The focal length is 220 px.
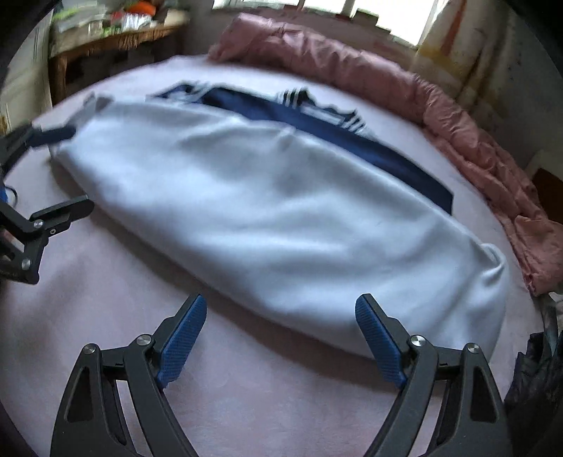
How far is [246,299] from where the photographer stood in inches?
4.87

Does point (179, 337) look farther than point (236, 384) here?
No

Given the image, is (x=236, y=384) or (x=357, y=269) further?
(x=357, y=269)

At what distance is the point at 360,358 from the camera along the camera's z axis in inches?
4.93

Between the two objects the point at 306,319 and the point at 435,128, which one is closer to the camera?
the point at 306,319

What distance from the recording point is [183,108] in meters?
0.21

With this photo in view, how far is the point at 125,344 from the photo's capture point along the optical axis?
92 mm

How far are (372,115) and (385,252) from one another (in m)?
0.57

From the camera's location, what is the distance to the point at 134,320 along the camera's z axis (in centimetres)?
10.4

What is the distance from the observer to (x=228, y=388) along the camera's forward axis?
0.10 m

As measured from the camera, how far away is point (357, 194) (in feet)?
0.53

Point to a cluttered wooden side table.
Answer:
[116, 35]

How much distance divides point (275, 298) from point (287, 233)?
0.04m

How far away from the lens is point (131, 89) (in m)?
0.36

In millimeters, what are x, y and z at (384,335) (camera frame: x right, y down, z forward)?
(42, 40, 75)

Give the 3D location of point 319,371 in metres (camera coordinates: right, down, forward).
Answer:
(0.024, 0.085, 0.118)

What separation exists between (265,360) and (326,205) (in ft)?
0.37

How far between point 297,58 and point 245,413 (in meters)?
0.94
